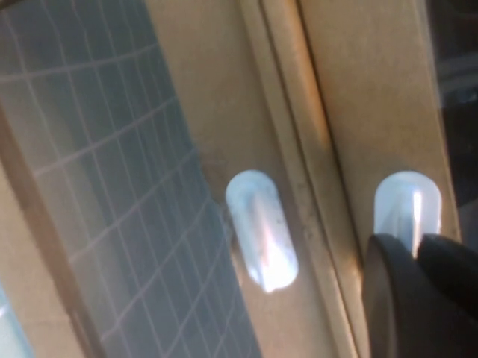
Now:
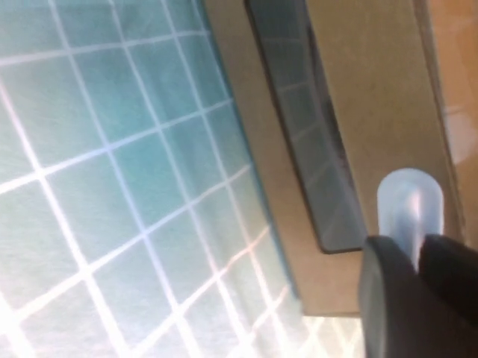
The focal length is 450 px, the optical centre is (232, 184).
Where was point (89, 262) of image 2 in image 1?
out of view
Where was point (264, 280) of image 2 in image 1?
out of view
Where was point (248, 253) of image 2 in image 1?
out of view
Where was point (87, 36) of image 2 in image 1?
out of view
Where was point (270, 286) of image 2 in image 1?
out of view
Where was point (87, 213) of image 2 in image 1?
out of view
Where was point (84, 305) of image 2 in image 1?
out of view
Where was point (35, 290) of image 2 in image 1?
out of view
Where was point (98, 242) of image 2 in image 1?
out of view
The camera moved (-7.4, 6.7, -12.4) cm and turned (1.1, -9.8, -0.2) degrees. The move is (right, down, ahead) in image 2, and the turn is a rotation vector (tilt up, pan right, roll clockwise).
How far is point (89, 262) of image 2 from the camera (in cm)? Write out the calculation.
Same point in image 1: out of view, so can't triangulate
Estimated depth ≈ 21.8 cm
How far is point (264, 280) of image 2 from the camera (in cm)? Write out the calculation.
Same point in image 1: out of view, so can't triangulate
Estimated depth ≈ 32.5 cm
